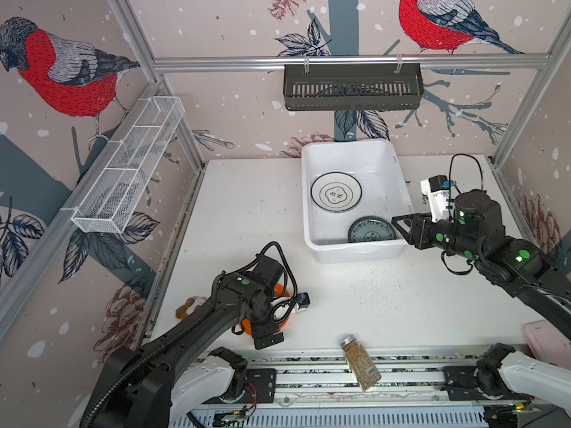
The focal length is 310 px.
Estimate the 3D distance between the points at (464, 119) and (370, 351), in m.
0.84
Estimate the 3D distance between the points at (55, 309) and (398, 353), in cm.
78.0
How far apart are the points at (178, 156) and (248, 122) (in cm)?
28.6
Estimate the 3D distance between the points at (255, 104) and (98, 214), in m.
0.58
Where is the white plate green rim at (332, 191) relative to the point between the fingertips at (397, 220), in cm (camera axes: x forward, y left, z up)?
40.0, 14.9, 6.0
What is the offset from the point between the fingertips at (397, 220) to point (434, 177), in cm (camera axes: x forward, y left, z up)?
-8.9, -5.5, 9.4
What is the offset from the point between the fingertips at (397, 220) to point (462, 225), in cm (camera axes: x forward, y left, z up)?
-17.4, -7.5, 0.8
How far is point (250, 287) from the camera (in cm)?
61.0
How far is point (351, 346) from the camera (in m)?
0.77
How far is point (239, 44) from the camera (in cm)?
92.1
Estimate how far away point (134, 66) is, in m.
0.91
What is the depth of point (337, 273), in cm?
94.5
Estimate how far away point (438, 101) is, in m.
1.08
